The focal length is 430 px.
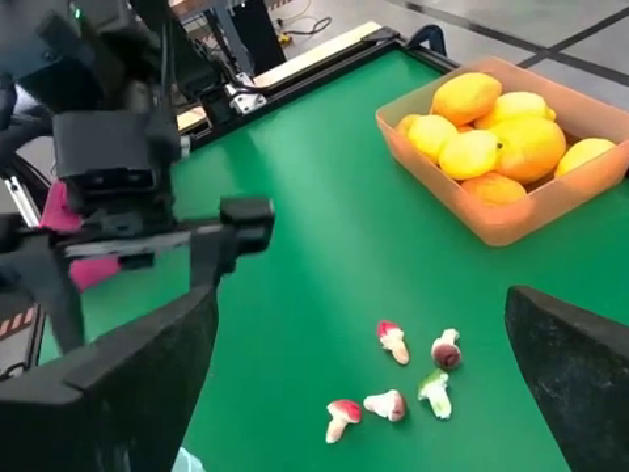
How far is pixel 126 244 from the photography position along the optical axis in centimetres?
26.8

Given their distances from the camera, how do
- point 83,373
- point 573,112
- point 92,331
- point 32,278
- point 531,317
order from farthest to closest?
1. point 92,331
2. point 573,112
3. point 32,278
4. point 531,317
5. point 83,373

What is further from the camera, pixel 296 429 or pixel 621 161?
pixel 621 161

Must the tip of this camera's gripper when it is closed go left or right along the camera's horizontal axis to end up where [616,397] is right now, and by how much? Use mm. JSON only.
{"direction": "right", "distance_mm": 38}

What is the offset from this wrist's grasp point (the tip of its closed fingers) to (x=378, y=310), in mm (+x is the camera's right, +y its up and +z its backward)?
(53, -58, -332)

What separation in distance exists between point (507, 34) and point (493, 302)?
104.47 inches

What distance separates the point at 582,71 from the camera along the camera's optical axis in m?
2.037

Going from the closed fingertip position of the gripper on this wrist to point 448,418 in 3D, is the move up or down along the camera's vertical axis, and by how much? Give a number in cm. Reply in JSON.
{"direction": "down", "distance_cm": 13.1}

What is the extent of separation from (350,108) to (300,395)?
51.2cm

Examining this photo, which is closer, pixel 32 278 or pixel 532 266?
pixel 32 278

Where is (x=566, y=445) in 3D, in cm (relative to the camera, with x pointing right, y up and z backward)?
(5.0, -4.2, -8.4)

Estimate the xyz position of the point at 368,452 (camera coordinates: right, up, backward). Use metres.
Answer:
(0.045, -0.178, -0.349)

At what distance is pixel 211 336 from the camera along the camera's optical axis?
0.105 metres

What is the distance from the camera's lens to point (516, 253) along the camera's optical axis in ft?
1.415

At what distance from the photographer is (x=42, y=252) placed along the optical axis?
0.770 feet

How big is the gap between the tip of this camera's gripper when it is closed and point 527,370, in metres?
0.040

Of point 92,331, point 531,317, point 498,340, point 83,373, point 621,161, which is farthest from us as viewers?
point 92,331

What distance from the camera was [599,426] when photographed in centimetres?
7.4

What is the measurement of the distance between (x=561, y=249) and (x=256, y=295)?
33.3 cm

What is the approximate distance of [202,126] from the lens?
851mm

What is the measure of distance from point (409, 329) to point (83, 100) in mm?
328

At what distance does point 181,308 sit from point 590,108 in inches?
19.93

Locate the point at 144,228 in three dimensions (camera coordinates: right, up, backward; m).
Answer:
(-0.105, 0.004, -0.268)

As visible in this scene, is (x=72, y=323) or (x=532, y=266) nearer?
(x=72, y=323)

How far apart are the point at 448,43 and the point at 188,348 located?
2992 millimetres

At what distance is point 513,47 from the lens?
2.393 meters

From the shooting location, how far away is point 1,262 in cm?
23.6
